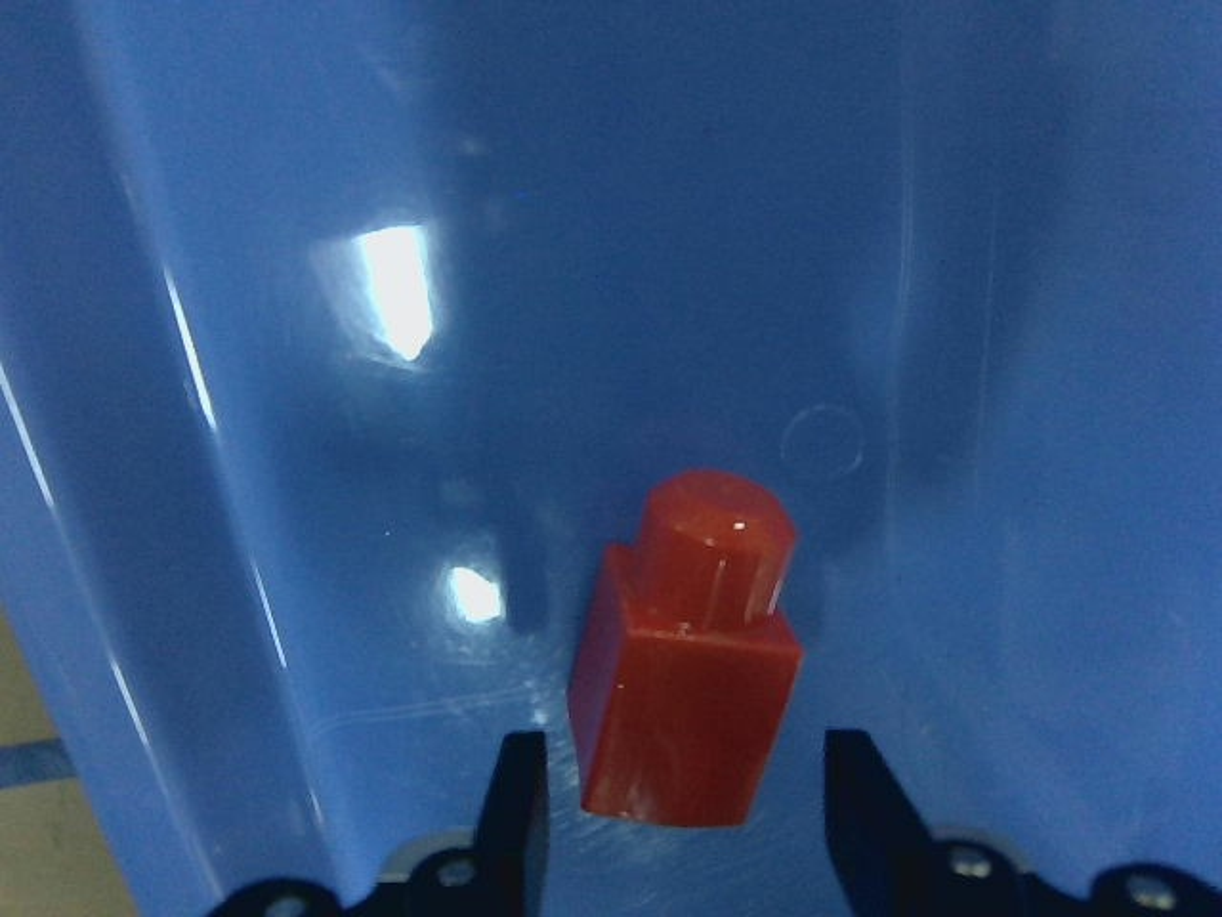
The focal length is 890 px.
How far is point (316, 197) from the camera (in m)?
0.138
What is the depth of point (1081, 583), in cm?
18.7
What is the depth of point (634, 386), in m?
0.157
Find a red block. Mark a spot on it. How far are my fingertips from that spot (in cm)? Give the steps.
Where the fingertips would meet: at (684, 779), depth ≈ 16.0 cm
Red block: at (690, 658), depth ≈ 14.4 cm
Ahead = object depth - fingertip depth = 14.4 - 16.0 = -1.6 cm
Right of the fingertips ≈ 0.0 cm
Down from the fingertips ≈ -2.6 cm
Total distance = sqrt(ahead^2 + right^2 + down^2) = sqrt((-1.6)^2 + 0.0^2 + (-2.6)^2) = 3.1 cm
